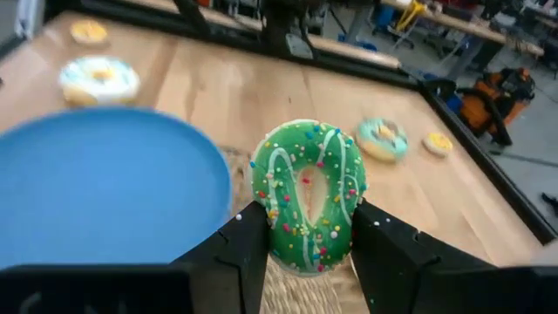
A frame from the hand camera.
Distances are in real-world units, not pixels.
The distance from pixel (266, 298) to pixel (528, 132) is 3.89 meters.
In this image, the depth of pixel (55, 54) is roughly 0.38 meters.
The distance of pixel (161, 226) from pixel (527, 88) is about 2.99 meters.
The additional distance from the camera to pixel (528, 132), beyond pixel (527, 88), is 0.74 meters.
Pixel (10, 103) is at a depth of 0.30 meters.
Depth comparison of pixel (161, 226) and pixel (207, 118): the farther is pixel (207, 118).
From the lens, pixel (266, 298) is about 0.23 meters away.
